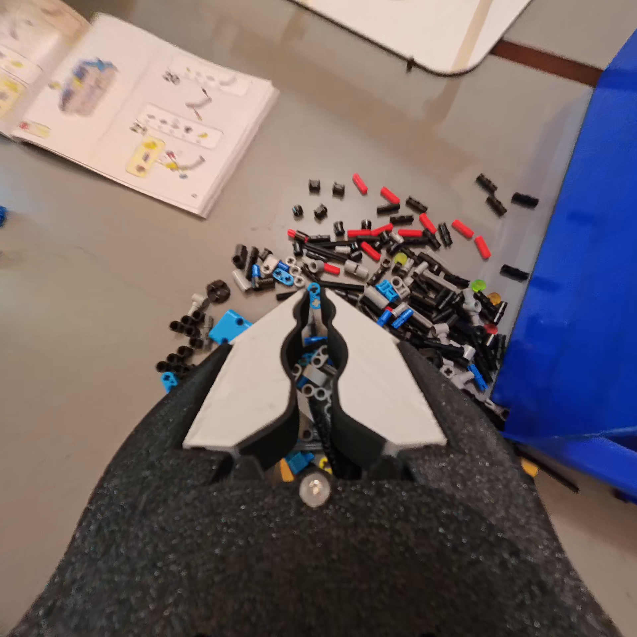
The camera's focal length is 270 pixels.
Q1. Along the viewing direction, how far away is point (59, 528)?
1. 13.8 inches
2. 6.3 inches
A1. 2

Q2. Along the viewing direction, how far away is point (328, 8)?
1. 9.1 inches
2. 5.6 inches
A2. 1

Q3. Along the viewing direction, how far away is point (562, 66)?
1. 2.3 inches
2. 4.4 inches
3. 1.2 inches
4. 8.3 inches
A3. 4

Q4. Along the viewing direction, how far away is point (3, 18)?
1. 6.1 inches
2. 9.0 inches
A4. 2

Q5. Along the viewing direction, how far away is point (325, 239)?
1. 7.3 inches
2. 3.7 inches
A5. 1

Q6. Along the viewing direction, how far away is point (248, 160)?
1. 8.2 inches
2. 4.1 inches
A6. 1

